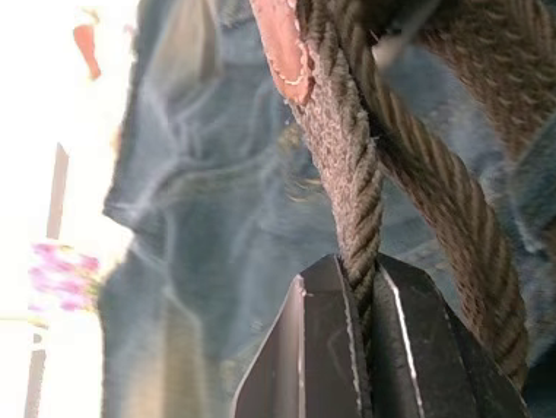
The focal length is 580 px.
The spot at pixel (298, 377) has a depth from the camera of 0.065 m.
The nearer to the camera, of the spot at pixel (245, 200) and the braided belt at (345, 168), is the braided belt at (345, 168).
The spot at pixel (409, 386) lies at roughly 0.063 m from the camera.
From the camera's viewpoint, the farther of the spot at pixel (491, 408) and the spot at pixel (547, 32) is the spot at pixel (547, 32).
